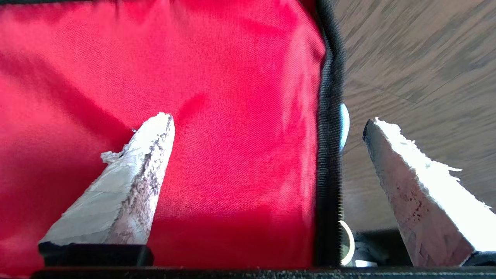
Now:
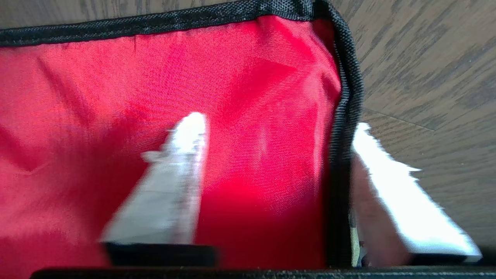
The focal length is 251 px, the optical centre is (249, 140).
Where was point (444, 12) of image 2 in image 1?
out of view
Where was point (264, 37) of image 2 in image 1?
out of view
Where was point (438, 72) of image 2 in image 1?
[424, 41]
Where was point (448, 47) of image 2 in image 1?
[436, 15]
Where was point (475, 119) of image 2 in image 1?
[450, 92]
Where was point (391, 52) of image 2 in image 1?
[386, 18]
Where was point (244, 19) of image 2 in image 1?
out of view
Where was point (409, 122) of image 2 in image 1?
[394, 95]
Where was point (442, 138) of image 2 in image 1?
[421, 112]
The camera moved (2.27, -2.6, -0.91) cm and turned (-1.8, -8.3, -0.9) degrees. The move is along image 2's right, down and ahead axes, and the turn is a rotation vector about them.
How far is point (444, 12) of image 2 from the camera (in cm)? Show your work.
Same point in image 1: out of view, so can't triangulate
Estimated depth ≈ 12.4 cm
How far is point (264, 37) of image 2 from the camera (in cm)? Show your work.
Same point in image 1: out of view, so can't triangulate
Estimated depth ≈ 13.3 cm
